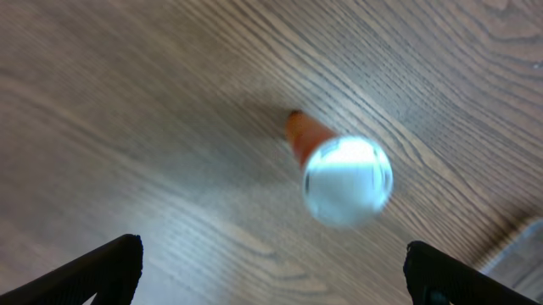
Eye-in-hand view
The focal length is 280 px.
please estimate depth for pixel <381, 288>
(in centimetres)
27.0 centimetres
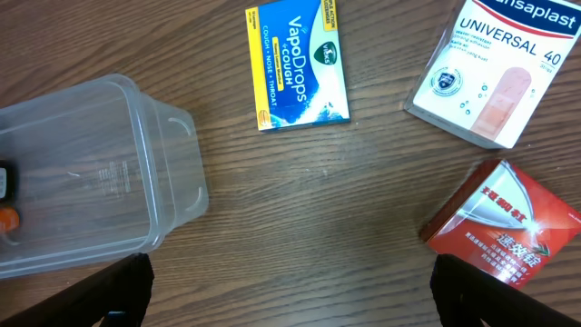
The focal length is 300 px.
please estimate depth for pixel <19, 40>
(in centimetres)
35.6 centimetres
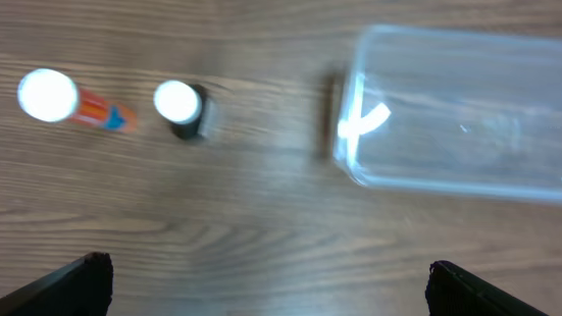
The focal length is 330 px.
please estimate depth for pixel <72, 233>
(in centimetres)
34.1 centimetres
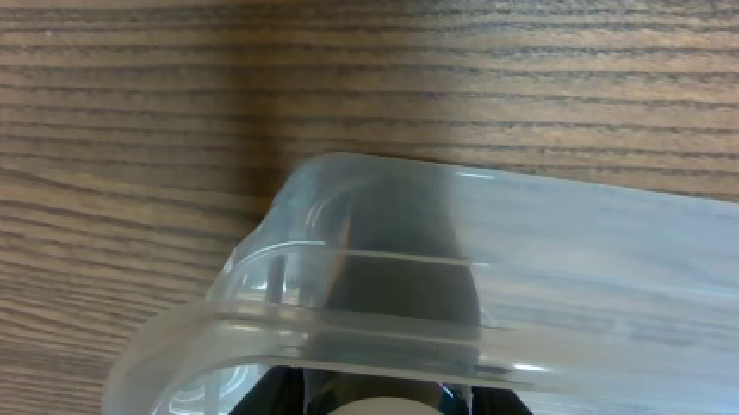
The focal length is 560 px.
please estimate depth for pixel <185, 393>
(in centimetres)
20.4 centimetres
